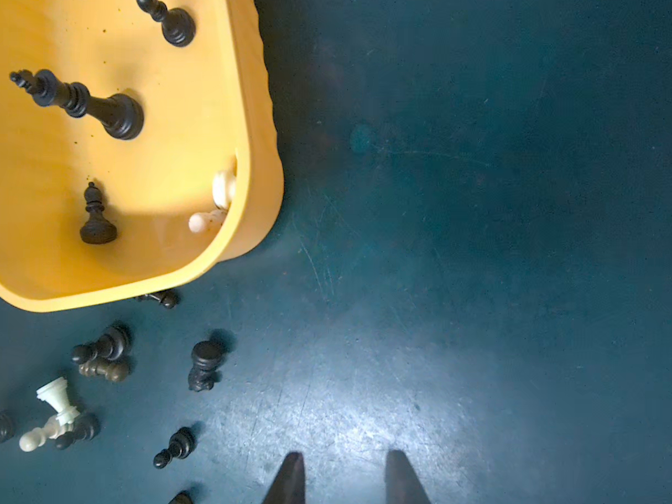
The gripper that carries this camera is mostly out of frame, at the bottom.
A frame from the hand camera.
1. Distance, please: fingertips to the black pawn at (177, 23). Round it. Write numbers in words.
twenty-four centimetres
